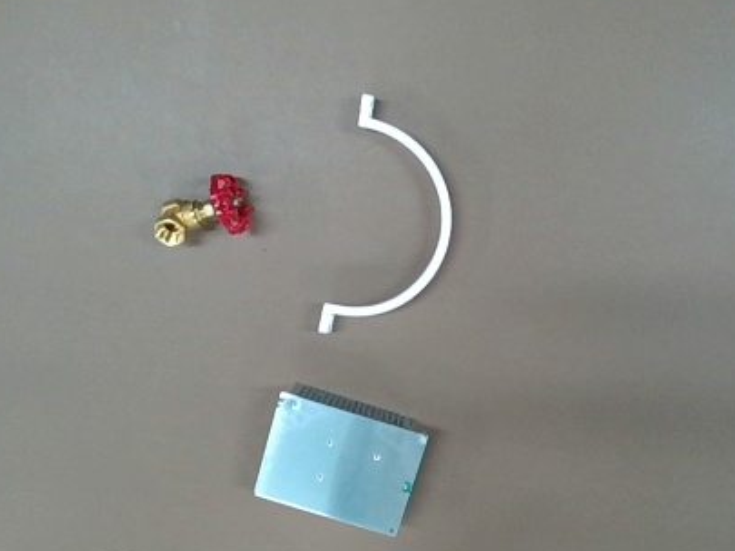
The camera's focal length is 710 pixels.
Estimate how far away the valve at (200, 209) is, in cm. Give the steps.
Real size ≈ 7.4 cm
Edge pixels: (160, 217), (247, 200)
Apparent size = √((247 − 160)² + (217 − 200)²) = 89 px
Depth = focal length × real size ÷ apparent size = 710 × 7.4 ÷ 89 = 59.0 cm
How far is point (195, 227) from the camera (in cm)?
58.3
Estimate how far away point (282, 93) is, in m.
0.58
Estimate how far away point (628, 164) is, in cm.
57.8
